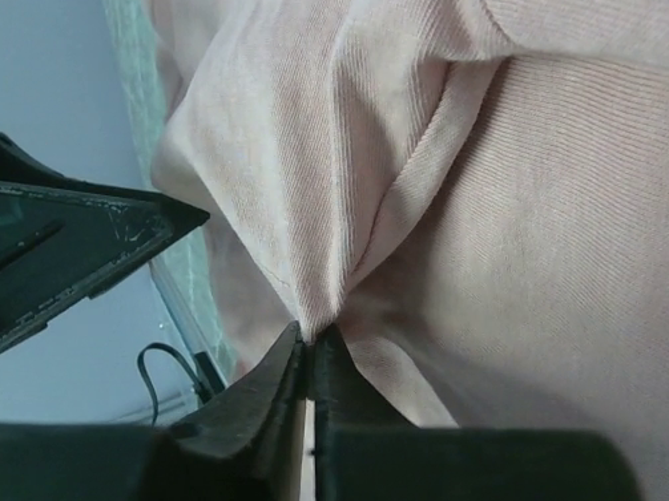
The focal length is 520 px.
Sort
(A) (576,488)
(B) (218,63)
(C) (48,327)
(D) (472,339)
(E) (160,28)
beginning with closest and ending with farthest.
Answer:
(A) (576,488) → (D) (472,339) → (B) (218,63) → (E) (160,28) → (C) (48,327)

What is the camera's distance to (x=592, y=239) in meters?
0.077

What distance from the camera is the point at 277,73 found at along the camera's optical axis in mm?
117

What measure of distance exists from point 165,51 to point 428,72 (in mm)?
213

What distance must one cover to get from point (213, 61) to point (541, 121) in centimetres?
10.2

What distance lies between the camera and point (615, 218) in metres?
0.073

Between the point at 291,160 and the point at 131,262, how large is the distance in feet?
0.310

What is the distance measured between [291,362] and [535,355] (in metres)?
0.049

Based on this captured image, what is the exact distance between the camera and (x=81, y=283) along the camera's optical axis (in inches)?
7.13

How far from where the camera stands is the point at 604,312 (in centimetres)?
7.8

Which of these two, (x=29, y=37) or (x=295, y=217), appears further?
(x=29, y=37)

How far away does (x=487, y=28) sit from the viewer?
72 millimetres

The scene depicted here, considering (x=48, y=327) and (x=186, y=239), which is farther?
(x=48, y=327)

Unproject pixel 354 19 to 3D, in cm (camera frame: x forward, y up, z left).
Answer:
(9.0, 3.9, -0.3)

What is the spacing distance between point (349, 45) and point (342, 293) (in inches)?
2.18

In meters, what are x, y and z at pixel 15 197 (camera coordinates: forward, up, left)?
(0.178, 0.018, 0.109)

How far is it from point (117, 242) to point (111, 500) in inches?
6.48

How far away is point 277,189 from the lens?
0.407ft

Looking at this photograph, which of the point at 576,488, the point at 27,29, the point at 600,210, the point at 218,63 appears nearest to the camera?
the point at 576,488

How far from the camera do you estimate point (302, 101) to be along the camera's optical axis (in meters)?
0.113

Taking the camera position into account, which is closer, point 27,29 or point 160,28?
point 160,28

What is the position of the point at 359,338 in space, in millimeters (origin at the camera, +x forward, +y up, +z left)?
(143, -24, -7)

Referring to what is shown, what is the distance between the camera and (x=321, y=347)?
0.126 meters
